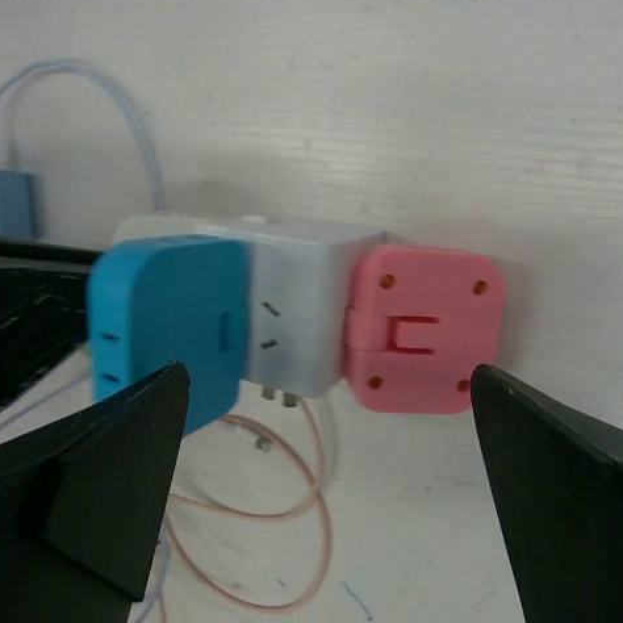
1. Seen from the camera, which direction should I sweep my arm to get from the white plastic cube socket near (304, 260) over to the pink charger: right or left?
Right
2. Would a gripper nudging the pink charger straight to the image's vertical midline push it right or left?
Left
